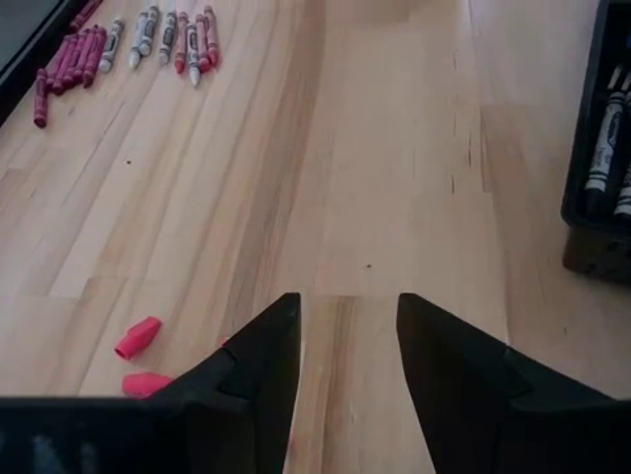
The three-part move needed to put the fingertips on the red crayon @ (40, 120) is 9 in left, 1 in up and 10 in forward.
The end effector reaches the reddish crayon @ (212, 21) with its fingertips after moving 4 in left, 4 in up and 13 in forward.
